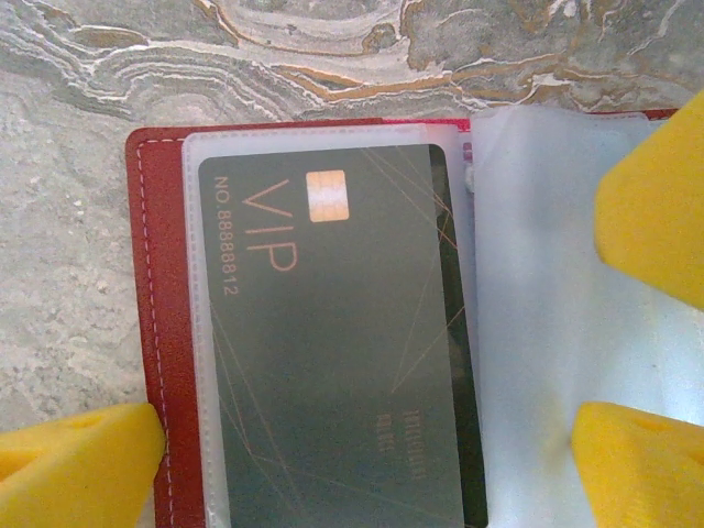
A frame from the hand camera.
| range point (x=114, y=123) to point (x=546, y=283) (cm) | 11 |
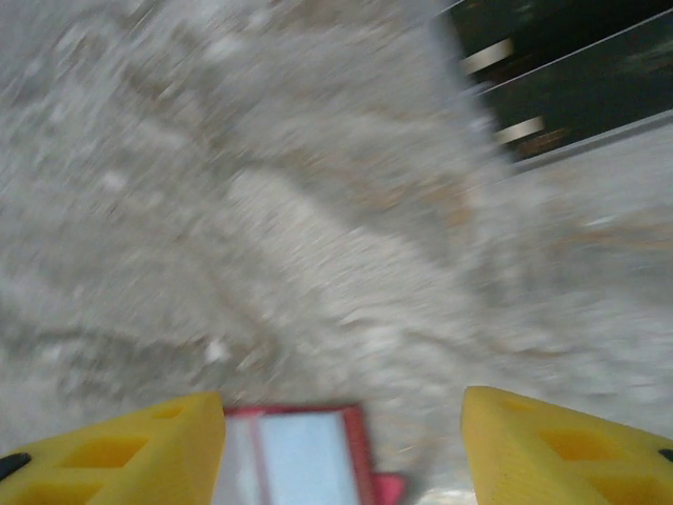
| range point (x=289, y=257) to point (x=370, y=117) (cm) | 10 |
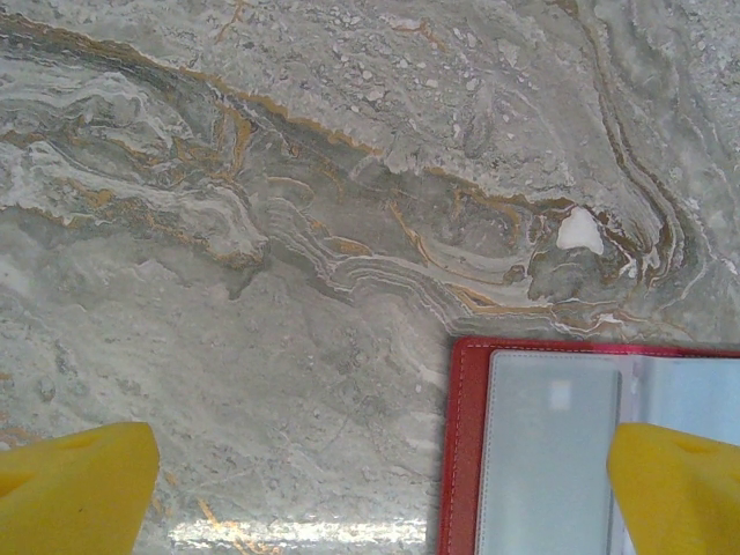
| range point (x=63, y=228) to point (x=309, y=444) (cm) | 11 |
